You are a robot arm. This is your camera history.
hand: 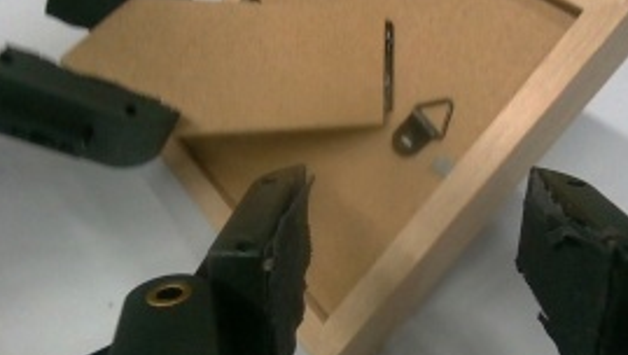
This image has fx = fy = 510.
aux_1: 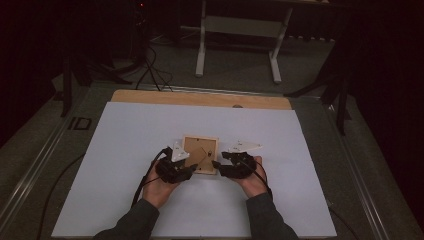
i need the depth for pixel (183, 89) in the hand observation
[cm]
Around 14.2 centimetres.

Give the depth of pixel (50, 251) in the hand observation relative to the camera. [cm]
Around 20.2 centimetres.

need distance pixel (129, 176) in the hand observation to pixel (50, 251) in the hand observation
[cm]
Around 4.0 centimetres.

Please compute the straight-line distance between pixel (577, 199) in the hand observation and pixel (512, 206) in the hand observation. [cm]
Around 9.9 centimetres.

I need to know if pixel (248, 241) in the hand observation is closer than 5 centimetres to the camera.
No.

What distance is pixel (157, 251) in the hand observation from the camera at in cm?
Around 19.3 centimetres.

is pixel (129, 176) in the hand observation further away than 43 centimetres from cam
No.

